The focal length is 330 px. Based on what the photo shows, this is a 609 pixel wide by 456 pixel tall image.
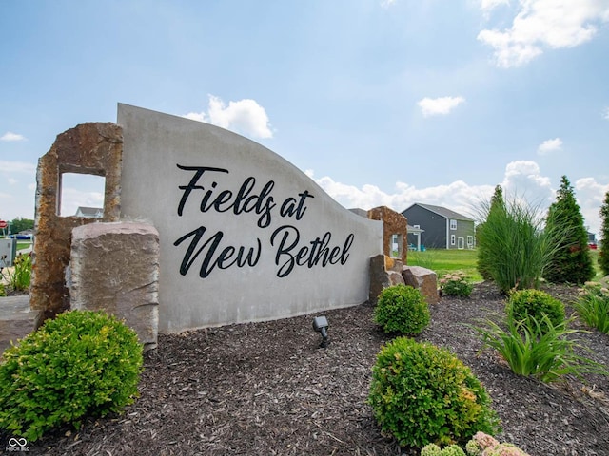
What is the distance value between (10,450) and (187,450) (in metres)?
1.03

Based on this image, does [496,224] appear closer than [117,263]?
No

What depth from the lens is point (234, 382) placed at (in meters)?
2.94

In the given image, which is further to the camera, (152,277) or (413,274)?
(413,274)

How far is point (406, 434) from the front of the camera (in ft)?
6.63

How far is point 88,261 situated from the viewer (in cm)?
310

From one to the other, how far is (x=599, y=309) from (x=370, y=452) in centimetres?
527

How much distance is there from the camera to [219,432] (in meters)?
2.24

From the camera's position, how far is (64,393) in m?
2.01

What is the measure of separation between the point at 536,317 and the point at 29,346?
5.58 metres

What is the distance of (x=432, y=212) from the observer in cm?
3412

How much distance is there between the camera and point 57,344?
2100mm

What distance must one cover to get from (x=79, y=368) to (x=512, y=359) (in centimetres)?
366

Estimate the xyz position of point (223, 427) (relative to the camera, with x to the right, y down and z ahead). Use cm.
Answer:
(-57, 139, 230)

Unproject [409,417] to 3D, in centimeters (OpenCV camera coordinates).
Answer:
(64, 116, 201)

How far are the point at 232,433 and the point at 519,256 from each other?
701 centimetres

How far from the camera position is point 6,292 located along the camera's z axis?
20.9 feet

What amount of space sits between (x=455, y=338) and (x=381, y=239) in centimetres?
246

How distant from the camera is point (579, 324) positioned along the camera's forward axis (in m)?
5.49

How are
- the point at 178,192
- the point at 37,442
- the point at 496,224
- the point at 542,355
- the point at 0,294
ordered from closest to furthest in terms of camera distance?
the point at 37,442 < the point at 542,355 < the point at 178,192 < the point at 0,294 < the point at 496,224

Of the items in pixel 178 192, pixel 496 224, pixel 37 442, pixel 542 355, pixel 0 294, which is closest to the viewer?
pixel 37 442

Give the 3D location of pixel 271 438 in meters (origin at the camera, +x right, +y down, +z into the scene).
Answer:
(-0.22, 1.40, 2.19)

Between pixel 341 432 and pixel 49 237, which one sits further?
pixel 49 237
